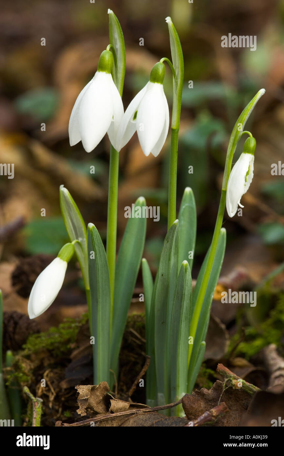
Q1. Is the snowdrop flower located at (97, 108) in excess of 9 centimeters from the lens? Write 1 for yes and 0 for no.
A1. 1

Q2. Could you tell me how far apart the green stem located at (111, 220) and the snowdrop flower located at (97, 108) really are (centimeters)?
A2. Around 3.6 centimeters

Q3. I want to know how far the green stem located at (111, 220) is from the camera. Report lengths in centimeters.
A3. Around 18.2 centimeters

Q4. distance from the flower stalk located at (113, 159) to the leaf blade located at (127, 276) (centimeters)?
A4. Around 3.6 centimeters

Q5. From the camera, how far is the leaf blade located at (127, 276) (centimeters)?
A5. Around 19.3 centimeters

Q6. Find the depth of the green strap-like leaf located at (164, 310). Report lengths in centimeters.
A6. Around 18.1 centimeters

